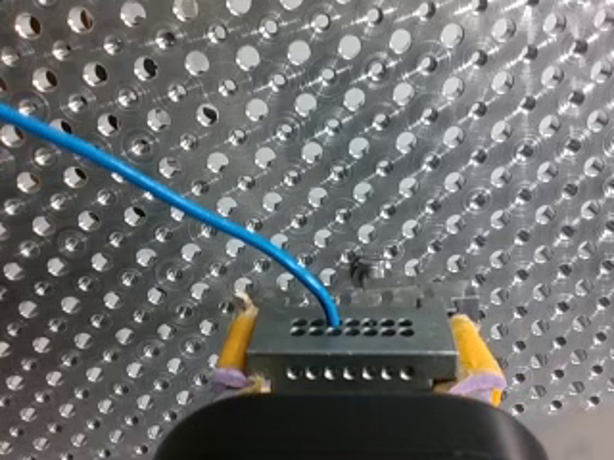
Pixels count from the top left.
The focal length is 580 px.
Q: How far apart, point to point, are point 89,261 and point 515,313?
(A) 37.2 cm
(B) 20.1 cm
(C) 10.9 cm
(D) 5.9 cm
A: (B) 20.1 cm
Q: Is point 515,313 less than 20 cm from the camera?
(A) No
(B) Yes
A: (A) No
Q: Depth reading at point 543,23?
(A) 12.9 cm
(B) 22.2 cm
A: (B) 22.2 cm
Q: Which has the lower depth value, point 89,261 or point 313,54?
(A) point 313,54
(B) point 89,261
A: (A) point 313,54
